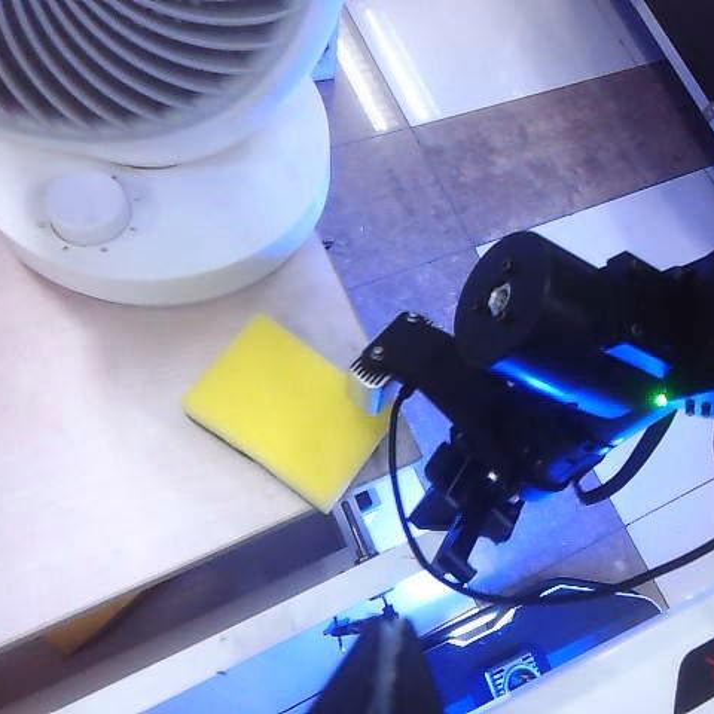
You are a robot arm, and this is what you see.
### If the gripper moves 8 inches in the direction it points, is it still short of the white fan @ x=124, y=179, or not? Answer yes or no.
Yes

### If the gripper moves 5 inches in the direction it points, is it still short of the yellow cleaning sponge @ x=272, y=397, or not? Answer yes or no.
Yes

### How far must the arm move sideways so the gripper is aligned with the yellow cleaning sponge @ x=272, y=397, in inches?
Left by 3.7 inches

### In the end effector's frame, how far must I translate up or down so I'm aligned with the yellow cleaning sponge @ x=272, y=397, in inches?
Down by 4.7 inches

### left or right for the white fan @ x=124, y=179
Left

